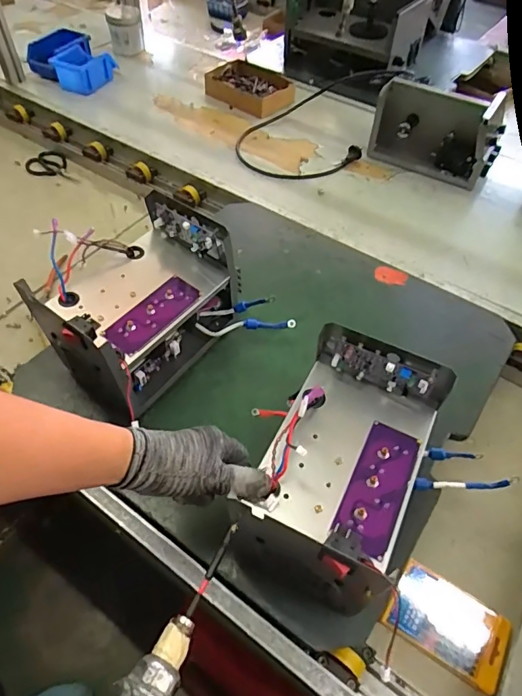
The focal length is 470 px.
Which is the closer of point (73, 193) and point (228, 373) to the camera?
point (228, 373)

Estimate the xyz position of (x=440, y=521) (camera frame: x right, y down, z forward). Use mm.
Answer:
(271, 262, 713)

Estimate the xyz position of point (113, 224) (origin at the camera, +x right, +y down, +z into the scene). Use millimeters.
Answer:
(-325, -273, 1043)

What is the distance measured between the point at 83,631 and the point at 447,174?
140.5 centimetres

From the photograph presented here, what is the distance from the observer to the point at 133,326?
1.963 ft

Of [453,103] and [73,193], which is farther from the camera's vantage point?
[73,193]

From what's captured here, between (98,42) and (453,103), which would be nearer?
(453,103)

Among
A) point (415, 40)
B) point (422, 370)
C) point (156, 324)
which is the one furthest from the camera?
point (415, 40)

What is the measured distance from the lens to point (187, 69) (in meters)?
1.479

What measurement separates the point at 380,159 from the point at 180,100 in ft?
1.912

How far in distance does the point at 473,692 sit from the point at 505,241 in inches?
32.88

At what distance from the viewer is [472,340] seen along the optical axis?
764 millimetres

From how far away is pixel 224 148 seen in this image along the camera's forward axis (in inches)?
45.27

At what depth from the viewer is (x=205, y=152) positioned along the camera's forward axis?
1135 millimetres

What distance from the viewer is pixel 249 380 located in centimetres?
70.3

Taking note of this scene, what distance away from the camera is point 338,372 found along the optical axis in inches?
22.37

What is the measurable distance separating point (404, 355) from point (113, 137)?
0.974m

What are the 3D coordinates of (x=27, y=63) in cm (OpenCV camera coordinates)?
(-65.9, -80.2, 133.2)

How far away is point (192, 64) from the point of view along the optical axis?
4.840 feet

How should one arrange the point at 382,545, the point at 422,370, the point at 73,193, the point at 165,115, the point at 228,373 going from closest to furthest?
the point at 382,545, the point at 422,370, the point at 228,373, the point at 73,193, the point at 165,115

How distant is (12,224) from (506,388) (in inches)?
40.62

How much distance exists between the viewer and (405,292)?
83.1cm

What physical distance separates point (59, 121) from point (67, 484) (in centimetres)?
113.3
